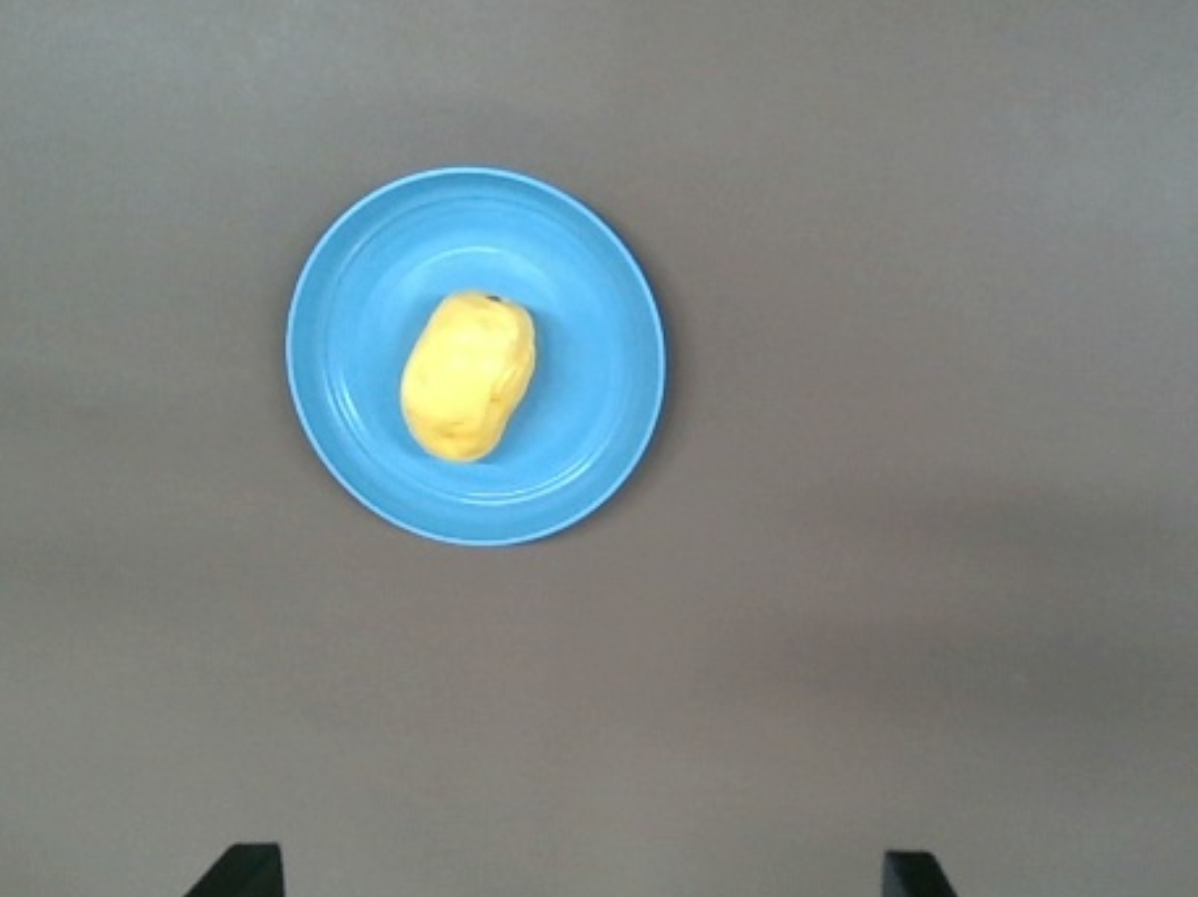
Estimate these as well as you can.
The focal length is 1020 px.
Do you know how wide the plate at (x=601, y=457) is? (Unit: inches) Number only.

7.9

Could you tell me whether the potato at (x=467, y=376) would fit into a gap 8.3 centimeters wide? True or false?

true

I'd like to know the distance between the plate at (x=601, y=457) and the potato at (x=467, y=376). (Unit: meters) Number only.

0.089

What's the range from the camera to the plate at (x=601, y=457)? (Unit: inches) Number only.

21.8

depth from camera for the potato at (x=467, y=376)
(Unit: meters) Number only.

0.505

